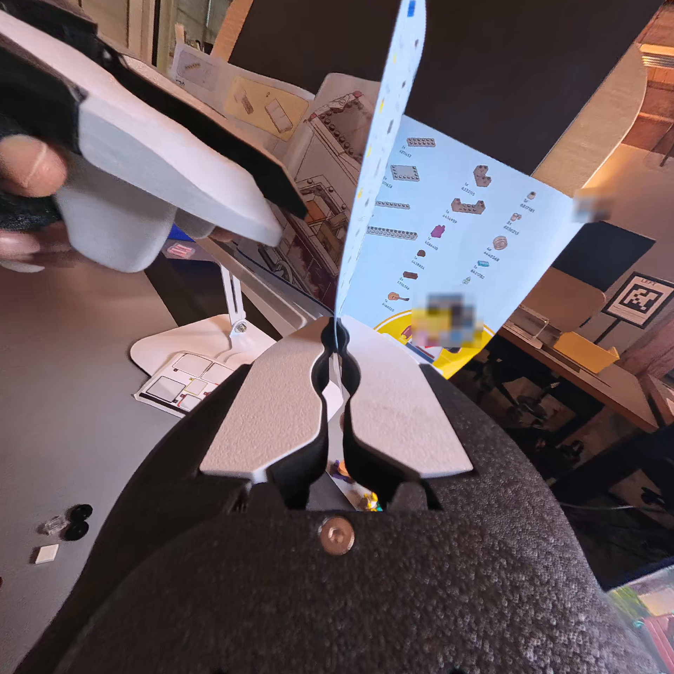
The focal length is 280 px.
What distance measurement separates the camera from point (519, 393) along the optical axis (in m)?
2.440

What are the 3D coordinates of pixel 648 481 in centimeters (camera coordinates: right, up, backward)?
(160.0, -74.1, -145.4)

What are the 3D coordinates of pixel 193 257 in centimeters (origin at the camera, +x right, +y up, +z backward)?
(-27.6, 15.4, -54.7)

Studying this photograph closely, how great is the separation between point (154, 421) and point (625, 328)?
9.376ft

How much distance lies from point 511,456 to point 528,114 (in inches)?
7.41

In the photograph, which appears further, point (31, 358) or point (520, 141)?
point (31, 358)

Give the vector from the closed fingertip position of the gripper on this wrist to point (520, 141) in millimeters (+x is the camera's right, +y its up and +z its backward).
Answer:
(103, 101, -14)

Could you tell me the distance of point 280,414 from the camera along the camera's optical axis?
77 mm

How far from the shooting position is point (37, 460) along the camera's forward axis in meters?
0.206

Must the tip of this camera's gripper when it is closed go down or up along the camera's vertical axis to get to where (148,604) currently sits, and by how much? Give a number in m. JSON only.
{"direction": "down", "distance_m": 0.048}

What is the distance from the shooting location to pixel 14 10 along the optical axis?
8.8cm

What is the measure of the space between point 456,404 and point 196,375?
30.0cm

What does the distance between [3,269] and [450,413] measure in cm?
50.8

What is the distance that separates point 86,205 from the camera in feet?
0.300

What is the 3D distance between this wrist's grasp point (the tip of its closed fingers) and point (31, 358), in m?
0.311

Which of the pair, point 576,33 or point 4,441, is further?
point 4,441

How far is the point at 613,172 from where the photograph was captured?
4.784 metres

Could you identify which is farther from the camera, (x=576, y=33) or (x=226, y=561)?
(x=576, y=33)

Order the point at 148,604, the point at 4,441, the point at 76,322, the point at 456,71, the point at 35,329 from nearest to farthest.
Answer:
the point at 148,604, the point at 456,71, the point at 4,441, the point at 35,329, the point at 76,322

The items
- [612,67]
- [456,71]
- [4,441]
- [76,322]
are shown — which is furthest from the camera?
[76,322]

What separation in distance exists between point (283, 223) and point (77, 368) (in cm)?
25.0

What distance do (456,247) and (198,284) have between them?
43.6cm

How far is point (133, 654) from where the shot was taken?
0.038 metres

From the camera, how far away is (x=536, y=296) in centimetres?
126.5

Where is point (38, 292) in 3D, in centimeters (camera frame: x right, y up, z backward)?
(-34.8, 5.2, -33.0)

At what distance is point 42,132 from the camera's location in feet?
0.238

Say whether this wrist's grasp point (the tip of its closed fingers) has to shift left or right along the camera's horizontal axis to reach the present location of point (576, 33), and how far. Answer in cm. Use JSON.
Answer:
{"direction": "right", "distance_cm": 12.7}
